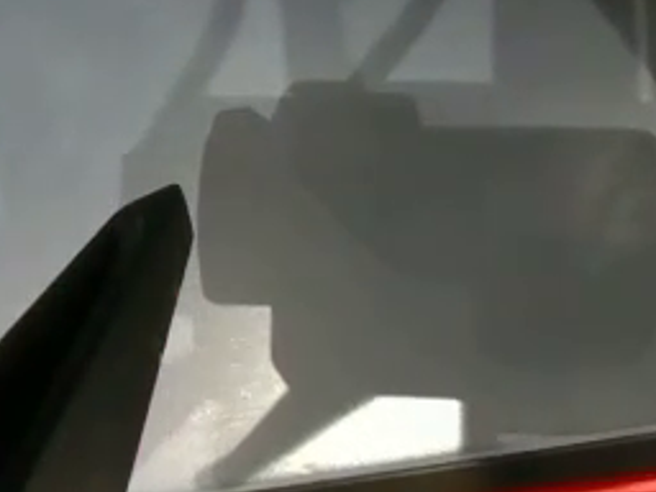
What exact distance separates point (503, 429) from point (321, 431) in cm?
3.4

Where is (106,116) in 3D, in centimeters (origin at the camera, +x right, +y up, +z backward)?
(-3.8, 2.2, -15.5)

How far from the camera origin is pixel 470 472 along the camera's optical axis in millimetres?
153

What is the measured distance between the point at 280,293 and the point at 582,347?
5.5cm

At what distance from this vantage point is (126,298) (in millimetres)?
111

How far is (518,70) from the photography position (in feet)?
0.457

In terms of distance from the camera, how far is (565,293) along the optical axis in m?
0.145

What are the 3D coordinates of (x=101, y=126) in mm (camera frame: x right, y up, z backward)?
(-39, 21, -155)

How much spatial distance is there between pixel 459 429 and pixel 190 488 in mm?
53

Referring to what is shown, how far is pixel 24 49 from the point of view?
156 mm

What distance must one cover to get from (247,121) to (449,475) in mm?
73

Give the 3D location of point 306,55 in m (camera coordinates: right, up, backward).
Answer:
(-0.003, 0.032, -0.146)

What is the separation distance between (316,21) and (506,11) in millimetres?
32

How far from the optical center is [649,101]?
136mm

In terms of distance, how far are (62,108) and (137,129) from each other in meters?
0.014

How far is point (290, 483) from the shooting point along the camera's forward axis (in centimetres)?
16.2

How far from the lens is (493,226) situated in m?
0.145

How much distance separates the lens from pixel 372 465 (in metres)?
0.158
